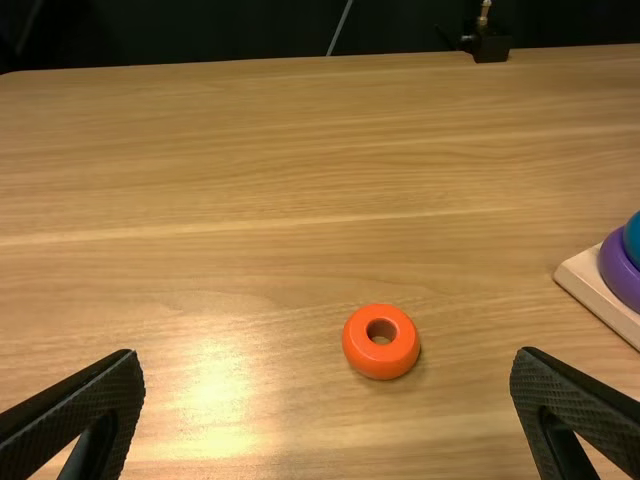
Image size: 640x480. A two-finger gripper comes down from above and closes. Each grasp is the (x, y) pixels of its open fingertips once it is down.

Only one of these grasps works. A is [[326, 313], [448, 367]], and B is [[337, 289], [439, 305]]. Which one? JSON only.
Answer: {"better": "A", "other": "misses"}

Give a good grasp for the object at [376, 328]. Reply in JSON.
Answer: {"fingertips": [[323, 337], [437, 361]]}

